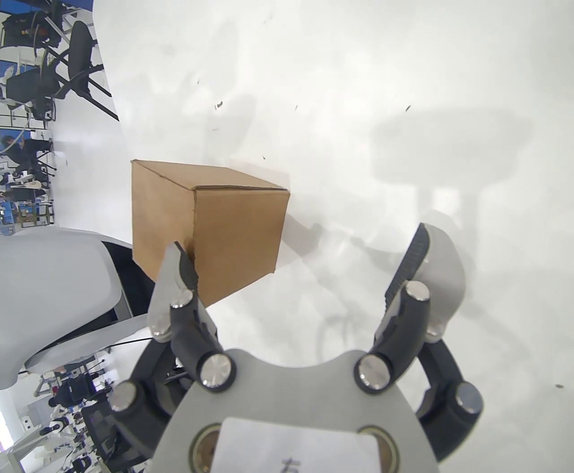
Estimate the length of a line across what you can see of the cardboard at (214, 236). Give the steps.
Real size ≈ 10.7 cm
Opposite edges: (133, 229), (280, 242)
Size in the image = sqrt((280 - 133)^2 + (242 - 229)^2) = 148 px
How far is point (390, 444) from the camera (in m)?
0.044
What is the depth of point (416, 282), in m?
0.074
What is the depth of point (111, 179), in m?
2.196
